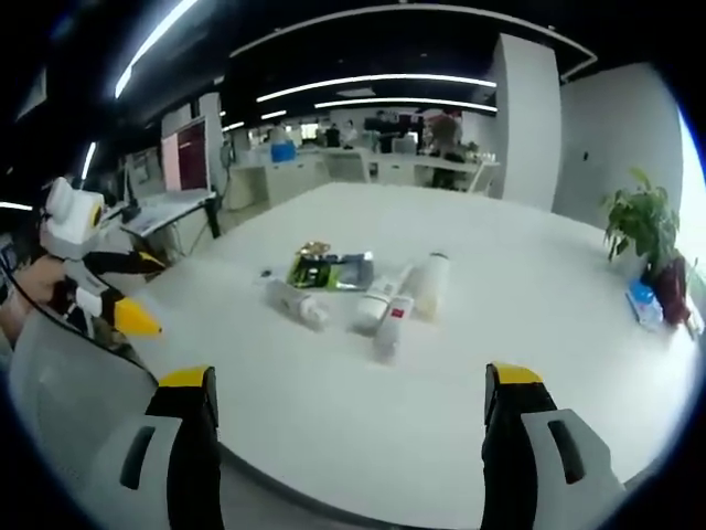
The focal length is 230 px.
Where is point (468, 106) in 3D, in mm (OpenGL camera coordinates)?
(2200, 2969, -3190)

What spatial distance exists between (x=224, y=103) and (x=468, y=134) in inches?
193.38

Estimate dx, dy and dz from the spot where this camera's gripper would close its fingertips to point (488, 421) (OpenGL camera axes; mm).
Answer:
(45, -8, 60)

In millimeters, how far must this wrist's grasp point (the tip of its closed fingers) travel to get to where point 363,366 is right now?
145

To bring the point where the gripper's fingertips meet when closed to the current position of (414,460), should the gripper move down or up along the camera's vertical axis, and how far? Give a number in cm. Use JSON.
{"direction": "down", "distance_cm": 12.3}

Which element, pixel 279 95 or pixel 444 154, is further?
pixel 279 95

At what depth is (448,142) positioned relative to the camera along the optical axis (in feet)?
10.350

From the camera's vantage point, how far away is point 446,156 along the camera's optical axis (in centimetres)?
289.6

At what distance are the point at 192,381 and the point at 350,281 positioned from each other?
0.342 metres

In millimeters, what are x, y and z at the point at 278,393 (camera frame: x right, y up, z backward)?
(-80, -142, -225)

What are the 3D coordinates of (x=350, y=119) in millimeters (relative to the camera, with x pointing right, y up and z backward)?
(8, 2984, -4108)

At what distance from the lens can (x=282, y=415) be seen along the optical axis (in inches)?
7.92

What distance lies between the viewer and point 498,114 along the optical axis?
2.054 meters

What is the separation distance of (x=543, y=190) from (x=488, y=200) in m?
2.005

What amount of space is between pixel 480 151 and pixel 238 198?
4386 millimetres

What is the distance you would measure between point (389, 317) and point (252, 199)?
3743 millimetres

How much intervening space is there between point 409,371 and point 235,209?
3.916 meters

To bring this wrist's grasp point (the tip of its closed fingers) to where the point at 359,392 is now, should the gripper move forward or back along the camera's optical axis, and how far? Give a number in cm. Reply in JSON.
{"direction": "forward", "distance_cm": 10.0}

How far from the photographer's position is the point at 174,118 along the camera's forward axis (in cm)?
273.9

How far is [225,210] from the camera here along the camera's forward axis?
3.464 metres

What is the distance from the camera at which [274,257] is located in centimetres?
50.2

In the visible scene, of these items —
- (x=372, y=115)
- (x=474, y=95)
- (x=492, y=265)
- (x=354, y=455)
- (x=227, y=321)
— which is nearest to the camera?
(x=354, y=455)

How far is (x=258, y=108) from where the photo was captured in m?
3.842

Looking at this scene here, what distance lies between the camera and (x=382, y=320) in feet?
0.961

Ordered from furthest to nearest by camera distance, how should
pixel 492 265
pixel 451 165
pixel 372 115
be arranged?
pixel 372 115 > pixel 451 165 > pixel 492 265

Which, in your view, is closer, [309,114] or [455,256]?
[455,256]

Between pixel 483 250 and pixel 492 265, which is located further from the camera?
pixel 483 250
